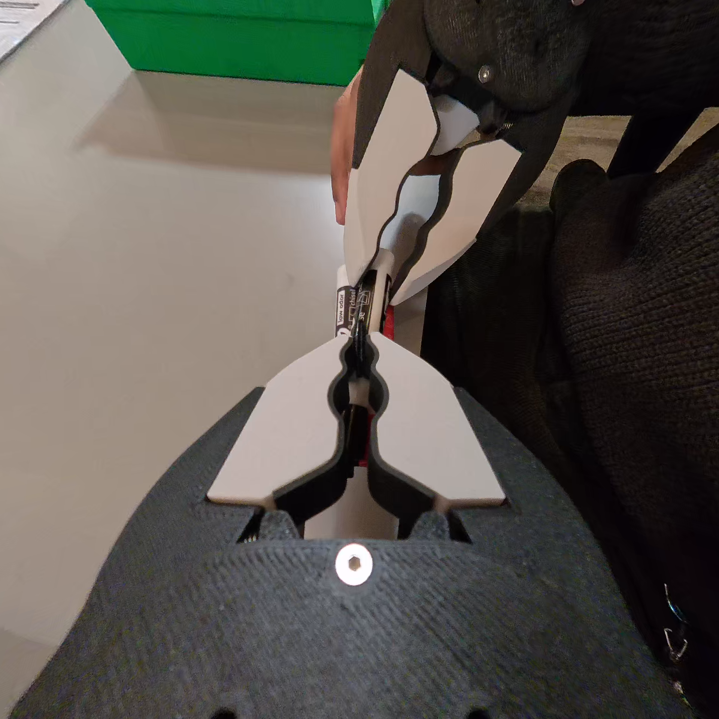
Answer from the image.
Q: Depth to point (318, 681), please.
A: The camera is 3.9 cm from point (318, 681).
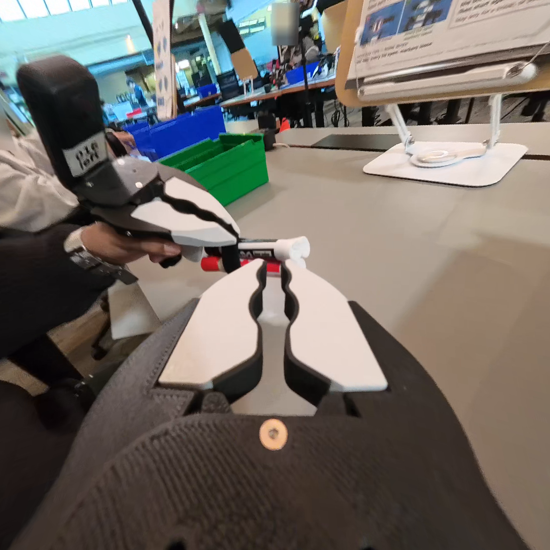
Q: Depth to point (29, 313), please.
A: The camera is 26.9 cm from point (29, 313).
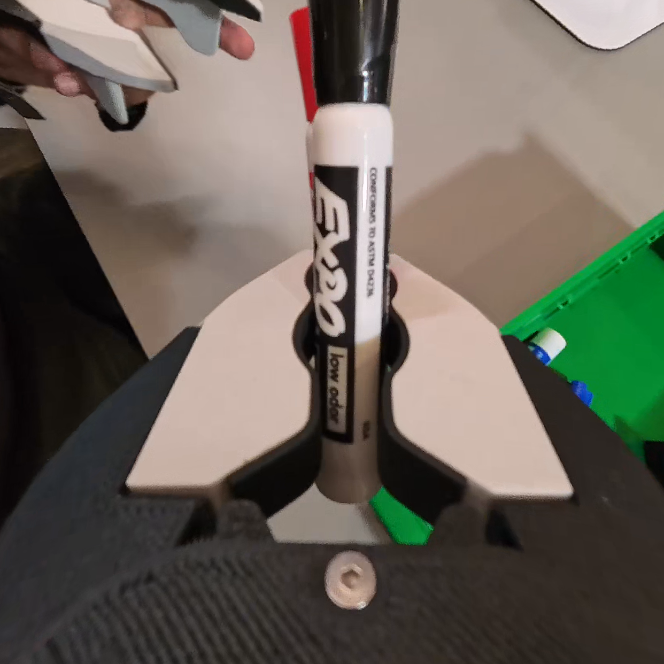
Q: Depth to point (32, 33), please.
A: The camera is 18.1 cm from point (32, 33).
